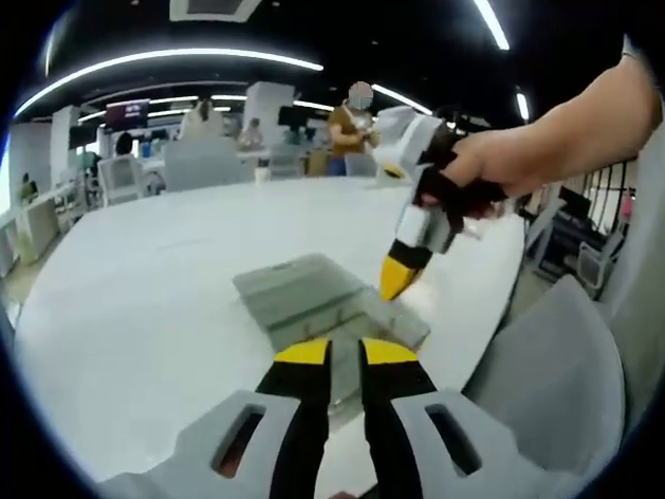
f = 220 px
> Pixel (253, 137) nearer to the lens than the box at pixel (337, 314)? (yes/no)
no
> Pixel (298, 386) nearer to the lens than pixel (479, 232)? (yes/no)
yes
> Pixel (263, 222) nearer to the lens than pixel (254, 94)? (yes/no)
yes
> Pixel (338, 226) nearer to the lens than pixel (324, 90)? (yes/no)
yes
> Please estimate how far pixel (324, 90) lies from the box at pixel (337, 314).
approx. 5203 millimeters
